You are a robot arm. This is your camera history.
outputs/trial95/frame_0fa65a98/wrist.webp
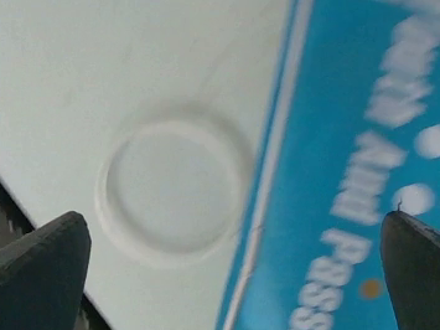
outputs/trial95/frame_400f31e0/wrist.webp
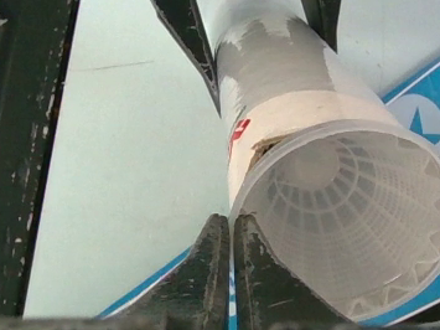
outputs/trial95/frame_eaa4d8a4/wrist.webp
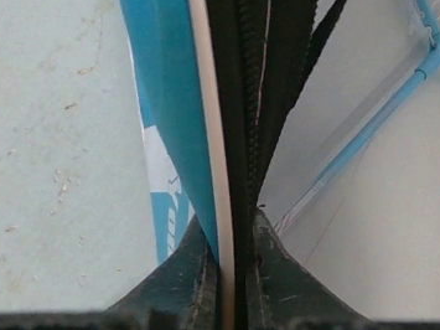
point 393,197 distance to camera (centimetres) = 31.7
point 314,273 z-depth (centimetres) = 29.8
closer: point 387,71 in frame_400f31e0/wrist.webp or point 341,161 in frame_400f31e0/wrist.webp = point 341,161 in frame_400f31e0/wrist.webp
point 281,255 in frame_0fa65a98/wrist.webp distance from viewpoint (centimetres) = 20.7
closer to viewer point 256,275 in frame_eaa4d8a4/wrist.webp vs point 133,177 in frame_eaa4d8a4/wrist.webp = point 256,275 in frame_eaa4d8a4/wrist.webp
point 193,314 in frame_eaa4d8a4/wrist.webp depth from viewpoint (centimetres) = 7.9
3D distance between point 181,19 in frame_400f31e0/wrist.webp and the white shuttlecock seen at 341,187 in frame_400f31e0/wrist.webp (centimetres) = 12.3
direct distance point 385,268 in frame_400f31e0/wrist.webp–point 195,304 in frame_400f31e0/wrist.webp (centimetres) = 10.0
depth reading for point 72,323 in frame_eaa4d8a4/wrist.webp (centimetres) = 3.5
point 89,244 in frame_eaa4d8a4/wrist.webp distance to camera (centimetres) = 25.6
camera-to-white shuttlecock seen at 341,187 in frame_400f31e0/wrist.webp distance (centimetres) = 19.2
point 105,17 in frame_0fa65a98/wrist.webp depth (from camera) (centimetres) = 23.2
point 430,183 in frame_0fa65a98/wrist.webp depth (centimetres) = 20.1
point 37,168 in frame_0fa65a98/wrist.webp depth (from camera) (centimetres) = 25.0
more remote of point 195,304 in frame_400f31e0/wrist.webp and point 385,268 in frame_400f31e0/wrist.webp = point 385,268 in frame_400f31e0/wrist.webp
